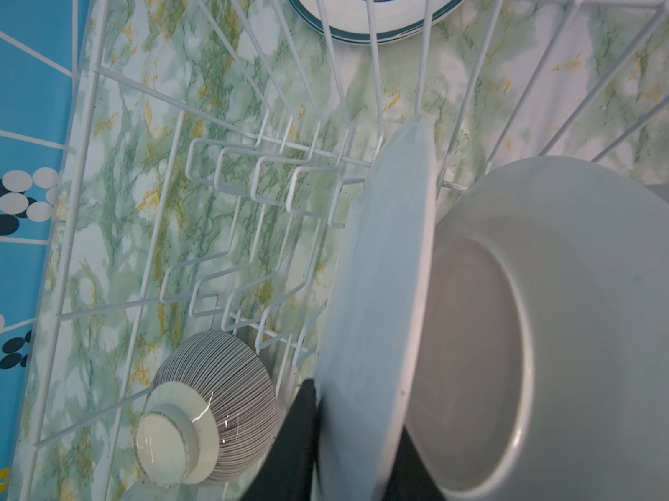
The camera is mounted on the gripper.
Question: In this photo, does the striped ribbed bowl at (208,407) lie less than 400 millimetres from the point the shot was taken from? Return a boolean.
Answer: true

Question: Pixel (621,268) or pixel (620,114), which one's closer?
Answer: pixel (621,268)

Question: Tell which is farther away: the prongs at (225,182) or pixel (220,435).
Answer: the prongs at (225,182)

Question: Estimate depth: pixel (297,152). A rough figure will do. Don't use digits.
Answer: two hundred forty-six millimetres

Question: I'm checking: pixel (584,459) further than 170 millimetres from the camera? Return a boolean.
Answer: false

